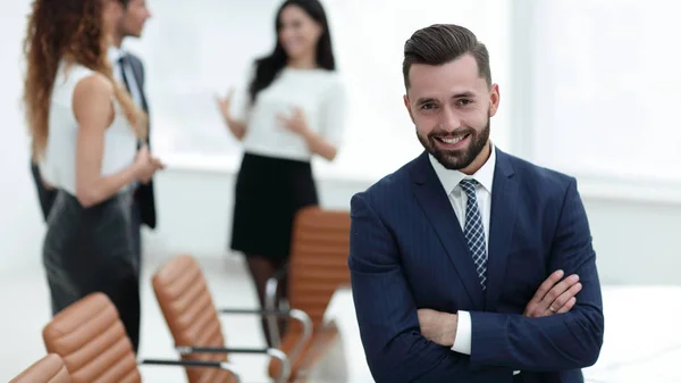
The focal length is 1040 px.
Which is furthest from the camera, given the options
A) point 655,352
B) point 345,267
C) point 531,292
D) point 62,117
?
point 345,267

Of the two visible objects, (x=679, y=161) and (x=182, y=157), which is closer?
(x=679, y=161)

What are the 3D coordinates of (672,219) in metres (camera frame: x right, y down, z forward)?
(1.63, 0.14, 5.09)

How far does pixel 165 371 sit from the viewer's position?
4707mm

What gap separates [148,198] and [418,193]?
1.76 meters

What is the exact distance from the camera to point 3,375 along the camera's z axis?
4.68 meters

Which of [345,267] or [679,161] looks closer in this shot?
[345,267]

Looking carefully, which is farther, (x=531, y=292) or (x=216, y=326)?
(x=216, y=326)

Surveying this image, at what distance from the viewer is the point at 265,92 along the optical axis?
4305mm

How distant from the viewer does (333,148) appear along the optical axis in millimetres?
4199

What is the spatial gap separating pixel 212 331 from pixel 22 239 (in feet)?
12.2

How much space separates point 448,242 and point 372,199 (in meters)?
0.16

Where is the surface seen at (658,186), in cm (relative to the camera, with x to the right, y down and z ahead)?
(159, -2, 519)

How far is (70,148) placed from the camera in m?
3.17

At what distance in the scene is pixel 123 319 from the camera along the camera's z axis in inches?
128

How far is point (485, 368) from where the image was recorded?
6.50 feet

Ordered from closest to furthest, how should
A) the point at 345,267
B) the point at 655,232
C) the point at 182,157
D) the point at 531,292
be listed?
the point at 531,292 → the point at 345,267 → the point at 655,232 → the point at 182,157

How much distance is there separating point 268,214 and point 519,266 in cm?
238

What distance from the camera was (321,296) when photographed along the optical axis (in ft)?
12.6

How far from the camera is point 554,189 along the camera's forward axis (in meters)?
1.96

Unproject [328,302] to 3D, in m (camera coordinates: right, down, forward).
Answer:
(-0.04, 0.41, 3.83)

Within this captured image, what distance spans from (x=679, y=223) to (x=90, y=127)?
3.15 meters

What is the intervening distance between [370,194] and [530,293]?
363mm
